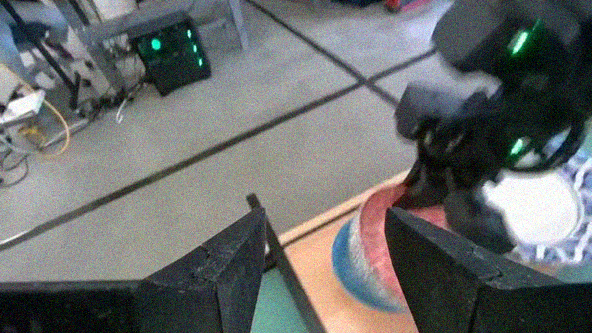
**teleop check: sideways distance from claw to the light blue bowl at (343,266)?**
1.5 inches to the right

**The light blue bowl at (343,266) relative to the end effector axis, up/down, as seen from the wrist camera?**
6.1 inches down

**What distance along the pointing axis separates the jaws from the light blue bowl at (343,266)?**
About 6.8 inches

